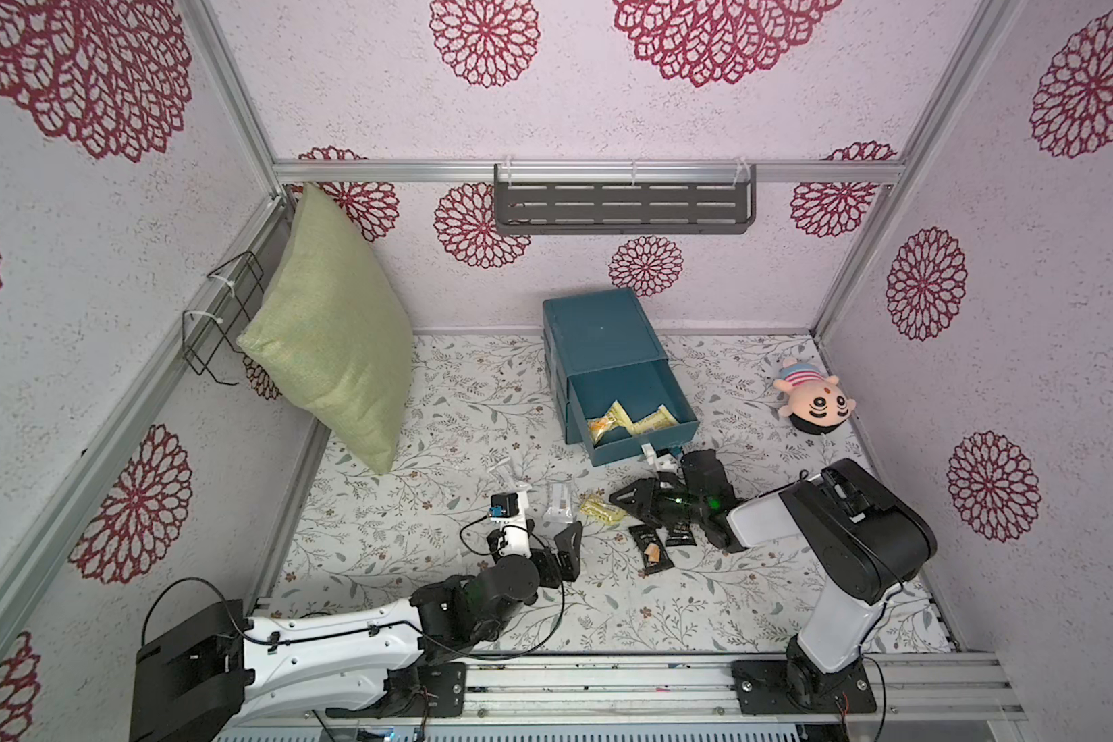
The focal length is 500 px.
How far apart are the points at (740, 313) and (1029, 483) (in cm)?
66.6
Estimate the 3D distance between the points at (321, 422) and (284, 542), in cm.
24.1
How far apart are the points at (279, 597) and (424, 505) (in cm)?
27.5
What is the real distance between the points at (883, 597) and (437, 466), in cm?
76.3
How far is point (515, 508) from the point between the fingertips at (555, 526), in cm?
12.5
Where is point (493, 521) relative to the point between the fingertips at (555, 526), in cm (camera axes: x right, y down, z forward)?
-8.5, -3.7, -10.2
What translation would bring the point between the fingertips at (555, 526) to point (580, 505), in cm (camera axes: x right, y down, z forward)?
4.6, 0.2, 14.6
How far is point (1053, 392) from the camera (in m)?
0.697
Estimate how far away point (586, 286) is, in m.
1.193
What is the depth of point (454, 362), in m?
1.189
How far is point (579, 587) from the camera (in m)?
0.855
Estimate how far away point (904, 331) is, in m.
0.999
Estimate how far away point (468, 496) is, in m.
0.963
